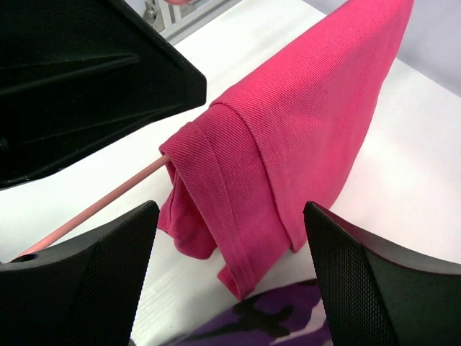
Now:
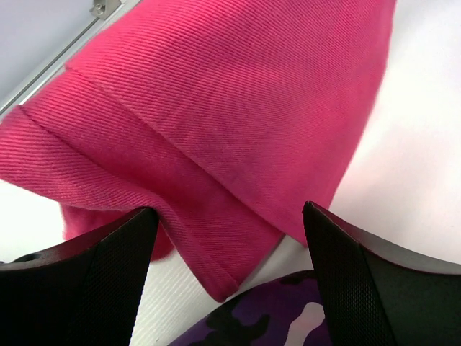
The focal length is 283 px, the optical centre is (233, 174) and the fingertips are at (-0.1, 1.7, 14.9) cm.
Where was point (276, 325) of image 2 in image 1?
[299, 311]
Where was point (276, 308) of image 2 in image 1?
[298, 300]
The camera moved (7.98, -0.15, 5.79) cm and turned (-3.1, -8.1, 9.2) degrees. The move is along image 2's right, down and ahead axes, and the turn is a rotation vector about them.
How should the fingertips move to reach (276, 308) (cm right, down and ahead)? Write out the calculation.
Same point in image 1: (298, 300)
Lens distortion: small
Corrected for the turn = (298, 300) rotated by (3.1, 8.1, -9.2) degrees = (359, 272)
Disparity in x = 359 - 276 = 83 px
Pixels from centre = 359 - 233 = 126 px
Depth = (focal length · move right - pixels from centre · move ahead) / disparity = (283 · 7.98 - 126 · 5.79) / 83 = (2258.34 - 729.54) / 83 = 1528.8 / 83 = 18.4 cm
Right of the camera = (x - centre x) · depth / focal length = (276 - 233) · 18.4 / 283 = 2.8 cm
Down from the camera = (y - centre y) · depth / focal length = (308 - 174) · 18.4 / 283 = 8.7 cm
Offset = (right, down, depth) - fingertips = (2.8, 8.7, 18.4) - (-0.1, 1.7, 14.9) = (2.9, 7.0, 3.5) cm
Between the fingers? no
